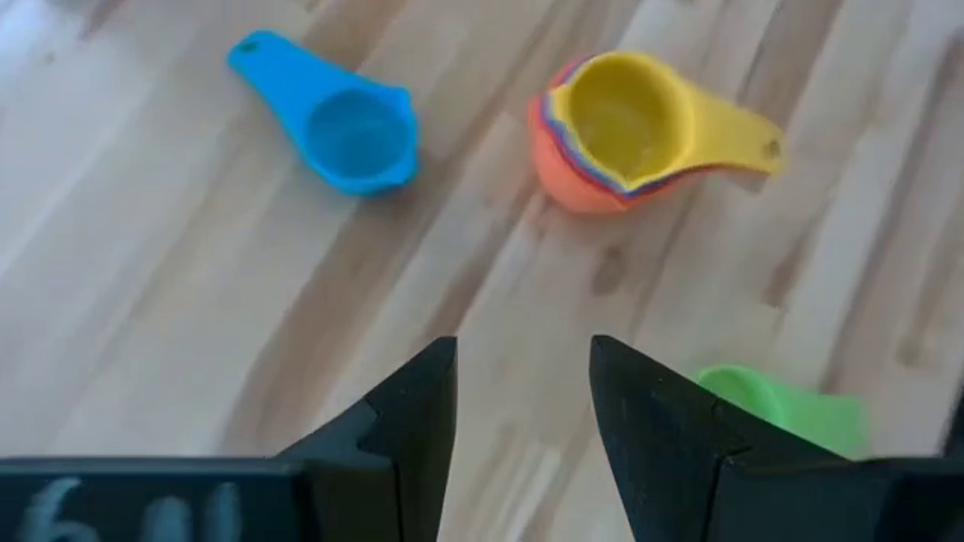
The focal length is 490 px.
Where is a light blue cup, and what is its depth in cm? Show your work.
Position in the image: (347, 115)
Endpoints: (255, 88), (416, 158)
Span in the image = √((416 - 255)² + (158 - 88)²) = 176 px
Actual span ≈ 10.0 cm
Depth = focal length · actual span / span in the image = 490 · 10.0 / 176 = 27.8 cm
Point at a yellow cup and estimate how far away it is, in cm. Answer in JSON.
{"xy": [643, 128], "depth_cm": 28.5}
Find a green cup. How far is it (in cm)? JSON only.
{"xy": [821, 419], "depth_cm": 27.8}
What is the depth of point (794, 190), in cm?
33.4
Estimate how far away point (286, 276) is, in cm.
27.5
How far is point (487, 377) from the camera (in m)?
0.28
